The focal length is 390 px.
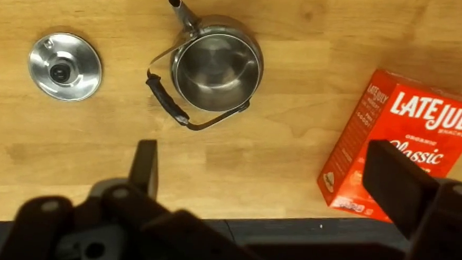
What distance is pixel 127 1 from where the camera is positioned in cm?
46.6

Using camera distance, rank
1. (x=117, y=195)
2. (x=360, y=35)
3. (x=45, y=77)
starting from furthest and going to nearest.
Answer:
(x=360, y=35) → (x=45, y=77) → (x=117, y=195)

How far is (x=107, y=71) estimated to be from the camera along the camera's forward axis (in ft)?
1.67

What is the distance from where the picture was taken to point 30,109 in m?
0.52

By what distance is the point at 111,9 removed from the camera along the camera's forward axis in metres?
0.47

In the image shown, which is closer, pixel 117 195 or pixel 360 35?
pixel 117 195

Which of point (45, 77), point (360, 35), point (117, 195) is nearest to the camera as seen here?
point (117, 195)

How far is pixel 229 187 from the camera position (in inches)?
24.36

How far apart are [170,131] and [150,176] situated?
440mm

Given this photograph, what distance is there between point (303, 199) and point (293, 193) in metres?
0.02

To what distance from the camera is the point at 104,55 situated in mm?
496

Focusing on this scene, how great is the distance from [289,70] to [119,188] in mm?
446

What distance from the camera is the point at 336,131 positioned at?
58.7cm

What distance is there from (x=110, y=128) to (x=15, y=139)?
0.14 m

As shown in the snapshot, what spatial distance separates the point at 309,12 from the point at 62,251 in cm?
46.1

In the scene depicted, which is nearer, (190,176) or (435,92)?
(435,92)

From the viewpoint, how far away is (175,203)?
24.63 inches

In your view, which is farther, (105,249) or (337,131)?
(337,131)

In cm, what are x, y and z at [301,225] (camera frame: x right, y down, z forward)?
(26.4, 36.6, 153.6)

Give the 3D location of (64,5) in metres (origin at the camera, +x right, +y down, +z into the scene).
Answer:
(-0.207, -0.155, 0.460)

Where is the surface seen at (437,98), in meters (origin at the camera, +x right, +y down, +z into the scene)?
(0.254, -0.040, 0.506)

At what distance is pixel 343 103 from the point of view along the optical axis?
56.6cm

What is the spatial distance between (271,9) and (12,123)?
1.284 ft
